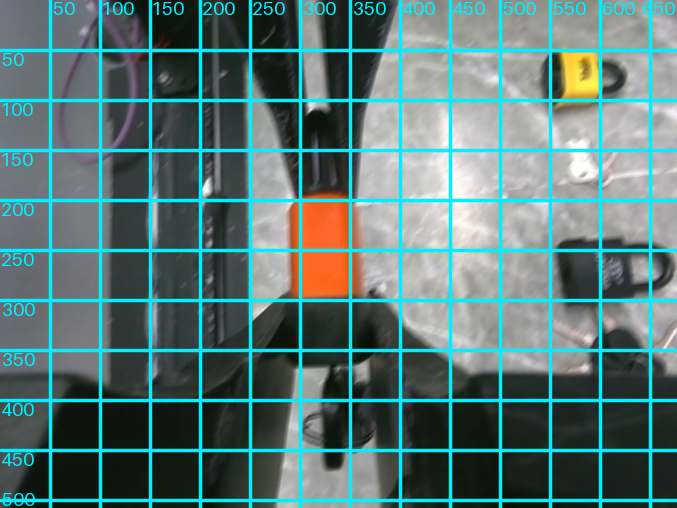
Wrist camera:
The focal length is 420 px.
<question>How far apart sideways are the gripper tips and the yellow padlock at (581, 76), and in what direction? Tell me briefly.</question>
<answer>0.214 m to the right or so.</answer>
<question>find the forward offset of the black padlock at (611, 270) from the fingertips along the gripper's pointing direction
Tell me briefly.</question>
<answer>About 0.128 m along the axis.</answer>
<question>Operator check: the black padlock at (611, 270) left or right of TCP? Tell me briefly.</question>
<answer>Right, judging by the image.</answer>
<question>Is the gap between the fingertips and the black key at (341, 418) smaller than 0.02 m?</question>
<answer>no</answer>
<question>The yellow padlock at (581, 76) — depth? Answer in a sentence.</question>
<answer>I'd estimate 0.370 m.</answer>
